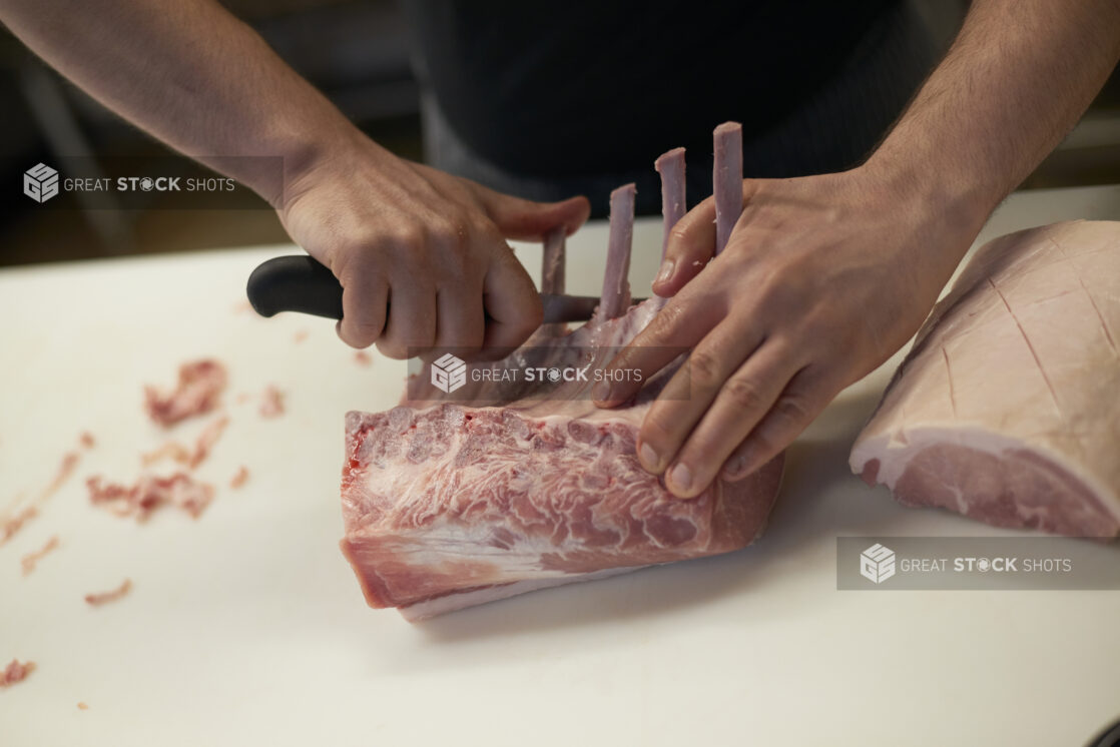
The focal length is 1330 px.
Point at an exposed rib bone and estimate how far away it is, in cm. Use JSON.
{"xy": [727, 180], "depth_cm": 60.0}
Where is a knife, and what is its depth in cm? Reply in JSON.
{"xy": [326, 291], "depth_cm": 66.6}
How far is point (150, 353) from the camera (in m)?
0.85
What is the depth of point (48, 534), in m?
0.73
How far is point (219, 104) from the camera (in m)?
0.69
